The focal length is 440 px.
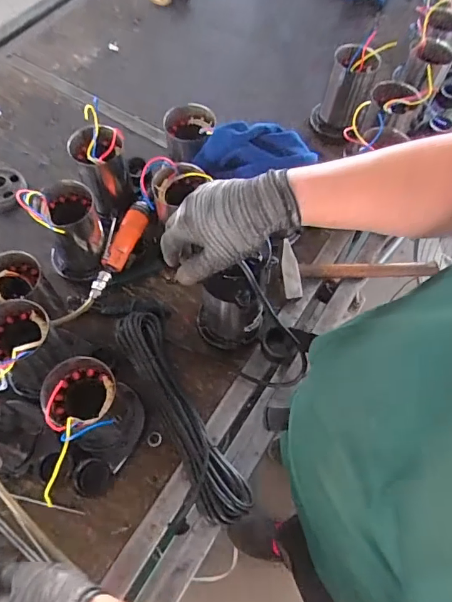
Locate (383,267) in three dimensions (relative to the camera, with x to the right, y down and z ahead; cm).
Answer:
(30.1, -6.4, 84.4)

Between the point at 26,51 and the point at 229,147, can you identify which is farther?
the point at 26,51

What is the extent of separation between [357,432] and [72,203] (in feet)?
1.914

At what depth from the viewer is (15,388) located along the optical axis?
2.290 ft

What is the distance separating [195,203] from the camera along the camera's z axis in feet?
1.557

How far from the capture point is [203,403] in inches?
28.98

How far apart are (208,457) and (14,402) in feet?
1.026

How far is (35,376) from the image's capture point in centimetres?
66.2

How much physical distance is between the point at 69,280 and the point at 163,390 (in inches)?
11.57

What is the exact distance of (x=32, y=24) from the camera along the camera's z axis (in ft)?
3.908

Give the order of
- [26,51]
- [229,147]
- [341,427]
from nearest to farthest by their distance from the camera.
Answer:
1. [341,427]
2. [229,147]
3. [26,51]

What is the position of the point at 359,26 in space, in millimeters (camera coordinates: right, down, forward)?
(385, -794, 1275)

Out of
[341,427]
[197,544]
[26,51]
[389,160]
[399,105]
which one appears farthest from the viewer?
[26,51]

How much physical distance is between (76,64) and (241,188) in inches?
35.68

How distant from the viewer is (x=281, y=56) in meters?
1.246

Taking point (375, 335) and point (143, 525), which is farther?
point (143, 525)

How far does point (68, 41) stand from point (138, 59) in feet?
0.692

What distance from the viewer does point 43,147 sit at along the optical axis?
956 mm

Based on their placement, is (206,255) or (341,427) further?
(206,255)

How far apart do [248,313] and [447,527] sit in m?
0.467

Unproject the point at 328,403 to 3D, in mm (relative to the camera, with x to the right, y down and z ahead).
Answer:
(97, 96, 416)

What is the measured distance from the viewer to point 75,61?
111.4 cm

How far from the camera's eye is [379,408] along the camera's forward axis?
34.6cm
